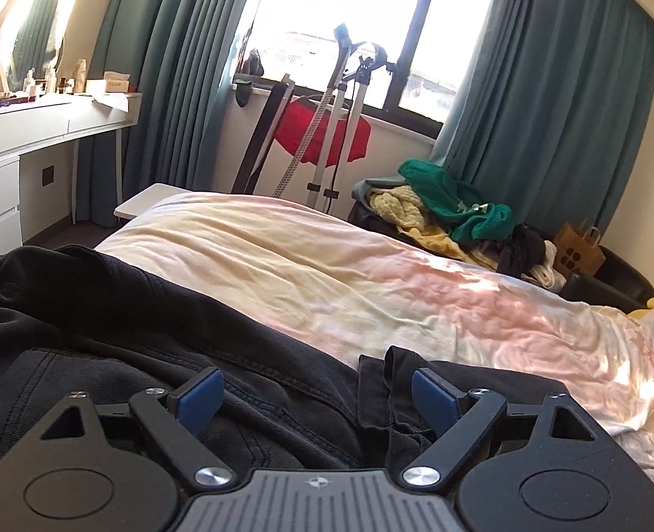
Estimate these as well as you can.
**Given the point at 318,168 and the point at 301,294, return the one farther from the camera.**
The point at 318,168

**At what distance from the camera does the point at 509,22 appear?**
4.3 feet

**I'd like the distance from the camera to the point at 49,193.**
4.6 feet

